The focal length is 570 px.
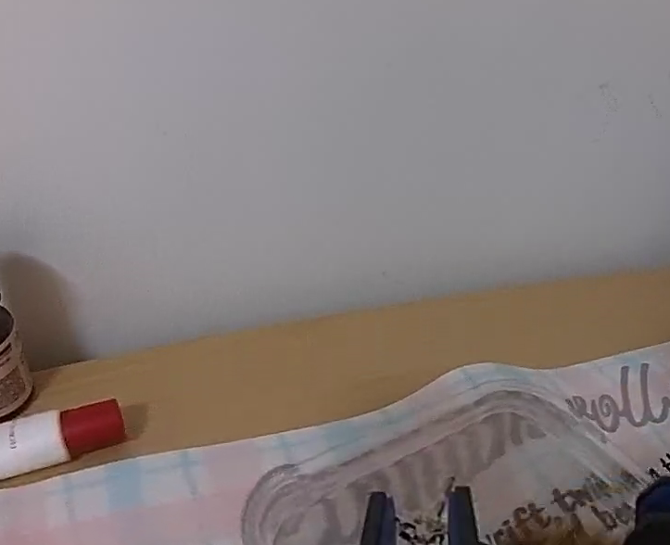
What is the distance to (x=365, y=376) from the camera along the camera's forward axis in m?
0.271

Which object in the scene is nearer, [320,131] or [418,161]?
[320,131]

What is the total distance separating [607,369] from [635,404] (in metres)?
0.029

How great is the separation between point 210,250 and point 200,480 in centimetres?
12.2

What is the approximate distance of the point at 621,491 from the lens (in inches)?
7.92

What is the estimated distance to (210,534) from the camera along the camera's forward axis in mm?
187

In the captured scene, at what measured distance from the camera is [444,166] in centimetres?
31.5

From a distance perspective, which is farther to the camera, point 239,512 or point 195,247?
point 195,247

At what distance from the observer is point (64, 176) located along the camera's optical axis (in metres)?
0.243

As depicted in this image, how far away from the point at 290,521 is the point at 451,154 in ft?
0.701

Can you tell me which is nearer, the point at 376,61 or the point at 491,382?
the point at 491,382

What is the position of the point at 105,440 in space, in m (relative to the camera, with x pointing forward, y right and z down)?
(0.217, -0.098, 0.065)

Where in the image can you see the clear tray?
[335, 494]

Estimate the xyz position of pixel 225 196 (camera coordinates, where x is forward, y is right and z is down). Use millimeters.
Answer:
(280, -55, -38)

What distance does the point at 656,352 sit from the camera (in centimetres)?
29.9

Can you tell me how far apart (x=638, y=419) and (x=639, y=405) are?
11 mm

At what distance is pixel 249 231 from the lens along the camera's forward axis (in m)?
0.292

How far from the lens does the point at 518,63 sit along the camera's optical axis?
0.973 feet
